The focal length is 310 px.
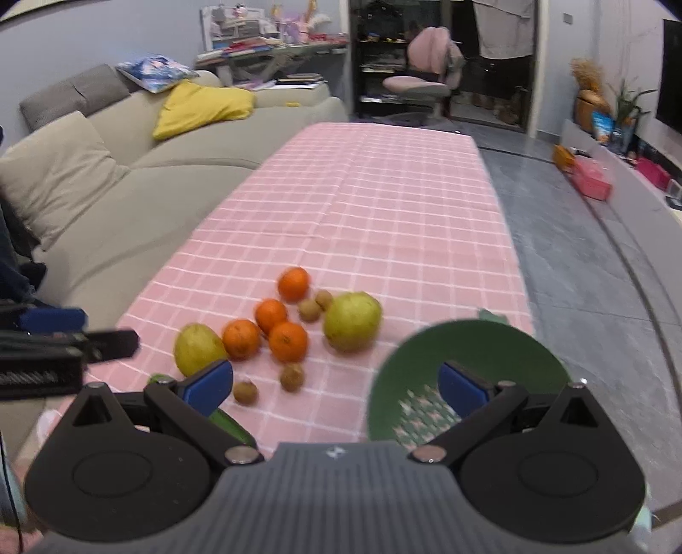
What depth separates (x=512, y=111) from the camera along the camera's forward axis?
8.770 ft

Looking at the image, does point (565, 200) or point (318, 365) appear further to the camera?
point (565, 200)

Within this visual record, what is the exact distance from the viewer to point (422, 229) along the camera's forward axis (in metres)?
0.533

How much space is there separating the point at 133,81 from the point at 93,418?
5.647ft

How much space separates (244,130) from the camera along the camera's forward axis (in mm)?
1059

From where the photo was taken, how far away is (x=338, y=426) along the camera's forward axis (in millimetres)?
298

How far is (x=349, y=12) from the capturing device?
200.6 centimetres

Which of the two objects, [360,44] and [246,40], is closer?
[246,40]

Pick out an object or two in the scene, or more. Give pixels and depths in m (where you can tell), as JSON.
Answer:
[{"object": "fruit", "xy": [352, 321], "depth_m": 0.333}, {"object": "green colander", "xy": [469, 362]}]

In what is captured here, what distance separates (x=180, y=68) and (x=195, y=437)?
69.39 inches

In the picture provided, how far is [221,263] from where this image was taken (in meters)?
0.498

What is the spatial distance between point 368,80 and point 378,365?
2.919 meters

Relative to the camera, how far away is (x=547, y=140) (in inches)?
88.92

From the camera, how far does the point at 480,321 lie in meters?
0.285

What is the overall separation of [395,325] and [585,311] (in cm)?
93.7

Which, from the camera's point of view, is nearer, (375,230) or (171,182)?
(375,230)

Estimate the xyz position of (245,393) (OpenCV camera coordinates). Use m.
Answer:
(-0.094, 0.111, 0.311)

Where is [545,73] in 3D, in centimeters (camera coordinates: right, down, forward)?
(182.3, -185.8, 184.4)
